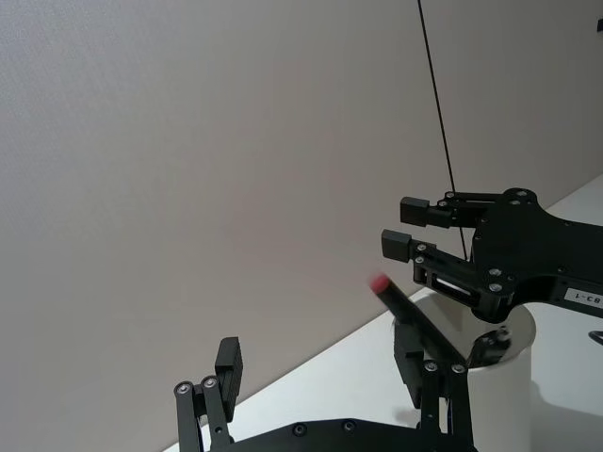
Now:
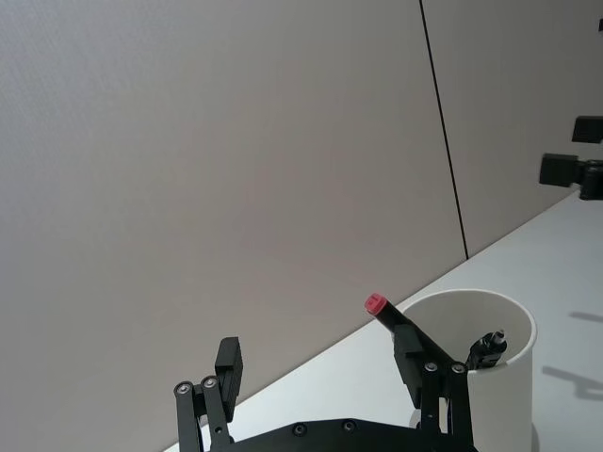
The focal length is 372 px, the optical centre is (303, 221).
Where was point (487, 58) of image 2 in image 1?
[486, 58]
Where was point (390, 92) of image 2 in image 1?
[389, 92]
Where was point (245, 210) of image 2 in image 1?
[244, 210]
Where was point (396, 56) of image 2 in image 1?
[394, 55]
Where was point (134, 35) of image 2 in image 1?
[132, 34]
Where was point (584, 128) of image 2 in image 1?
moved
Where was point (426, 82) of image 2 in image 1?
[425, 81]
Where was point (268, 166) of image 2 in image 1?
[266, 165]
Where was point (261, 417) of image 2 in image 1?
[260, 418]
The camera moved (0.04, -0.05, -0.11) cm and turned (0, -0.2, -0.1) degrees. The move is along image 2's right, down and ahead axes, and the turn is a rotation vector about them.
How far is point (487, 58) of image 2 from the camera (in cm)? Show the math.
Same point in image 1: (486, 58)
Lens distortion: small
Corrected for the turn = (486, 58) rotated by (0, 0.2, 0.1) degrees = (488, 58)
Parallax in x = 488 - 487 = 1 px, too small to triangulate
Depth by eye ≈ 50.7 cm
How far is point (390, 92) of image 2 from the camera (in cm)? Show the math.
Same point in image 1: (389, 92)
Lens distortion: small
Corrected for the turn = (389, 92) rotated by (0, 0.2, 0.1) degrees = (391, 92)
Parallax in x = 391 - 390 = 1 px, too small to triangulate
Depth by eye ≈ 44.0 cm
